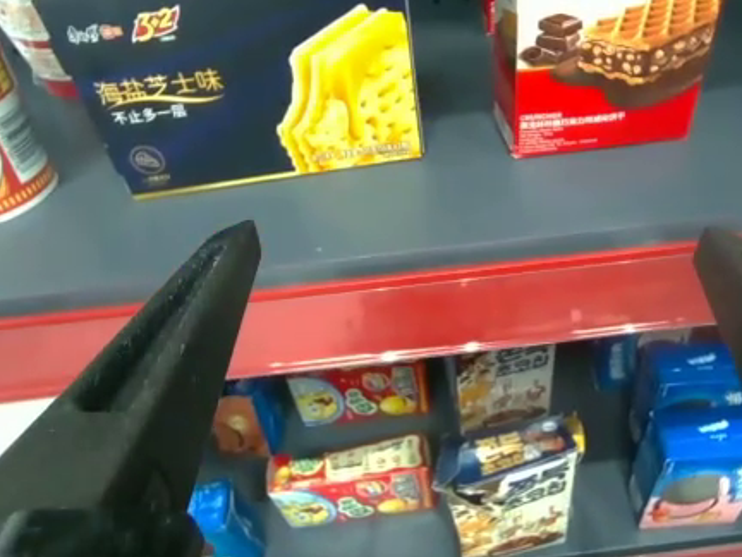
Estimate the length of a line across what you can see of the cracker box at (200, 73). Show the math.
Physical size ≈ 15.9 cm
Edge pixels: (78, 90), (410, 46)
Apparent size = √((410 - 78)² + (90 - 46)²) = 335 px
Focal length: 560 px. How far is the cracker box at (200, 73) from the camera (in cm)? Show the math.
Depth = focal length · physical size / apparent size = 560 · 15.9 / 335 = 26.6 cm
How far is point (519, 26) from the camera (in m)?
0.258
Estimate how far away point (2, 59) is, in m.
0.281
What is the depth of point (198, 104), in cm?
27.5
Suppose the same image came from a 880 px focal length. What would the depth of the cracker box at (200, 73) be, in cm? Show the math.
Depth = focal length · physical size / apparent size = 880 · 15.9 / 335 = 41.8 cm
